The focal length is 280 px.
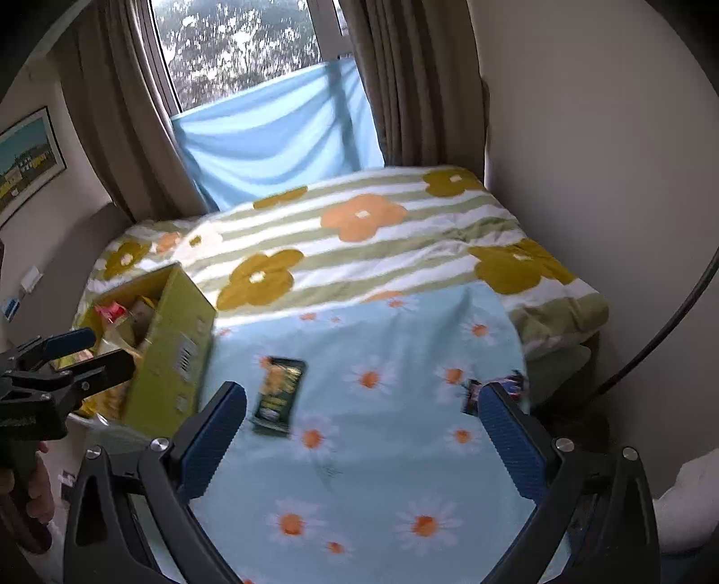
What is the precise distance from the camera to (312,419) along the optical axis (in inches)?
11.55

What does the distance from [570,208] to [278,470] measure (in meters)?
0.956

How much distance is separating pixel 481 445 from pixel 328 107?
1.535 meters

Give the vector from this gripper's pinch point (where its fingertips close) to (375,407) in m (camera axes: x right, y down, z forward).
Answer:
(0.017, 0.076, 0.164)

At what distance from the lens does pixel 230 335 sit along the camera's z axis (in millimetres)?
413

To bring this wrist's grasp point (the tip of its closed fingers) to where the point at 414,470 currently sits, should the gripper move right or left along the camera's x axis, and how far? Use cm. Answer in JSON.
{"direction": "right", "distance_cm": 5.3}

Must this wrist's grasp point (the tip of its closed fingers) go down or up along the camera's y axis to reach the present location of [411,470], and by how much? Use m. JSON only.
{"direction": "down", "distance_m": 0.126}

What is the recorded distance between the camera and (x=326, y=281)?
0.743 m

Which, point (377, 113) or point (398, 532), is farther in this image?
point (377, 113)

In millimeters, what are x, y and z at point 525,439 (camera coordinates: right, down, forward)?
(51, 41, 67)

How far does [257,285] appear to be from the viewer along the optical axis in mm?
787

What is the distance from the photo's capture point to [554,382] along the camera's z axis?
53.1 cm

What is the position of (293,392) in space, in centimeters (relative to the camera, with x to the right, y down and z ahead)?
(-8.1, 10.5, 32.1)

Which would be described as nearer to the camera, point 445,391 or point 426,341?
point 445,391

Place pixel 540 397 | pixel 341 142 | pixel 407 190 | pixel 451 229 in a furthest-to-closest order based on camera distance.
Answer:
pixel 341 142, pixel 407 190, pixel 451 229, pixel 540 397

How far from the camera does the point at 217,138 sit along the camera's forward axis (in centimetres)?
119.0

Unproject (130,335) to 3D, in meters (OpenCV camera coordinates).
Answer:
(-0.334, 0.043, 0.299)

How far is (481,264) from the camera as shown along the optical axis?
1.956 feet

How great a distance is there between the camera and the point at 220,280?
0.854 meters

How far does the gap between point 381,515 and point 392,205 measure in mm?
912

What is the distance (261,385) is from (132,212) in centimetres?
169.4

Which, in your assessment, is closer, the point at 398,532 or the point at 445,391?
the point at 398,532

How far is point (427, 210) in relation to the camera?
87.4cm

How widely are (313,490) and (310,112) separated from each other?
1.551 metres

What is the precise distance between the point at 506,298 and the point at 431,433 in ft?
1.221

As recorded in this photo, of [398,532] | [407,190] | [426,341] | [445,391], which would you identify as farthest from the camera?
[407,190]

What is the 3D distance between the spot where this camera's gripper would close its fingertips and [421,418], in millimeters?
178
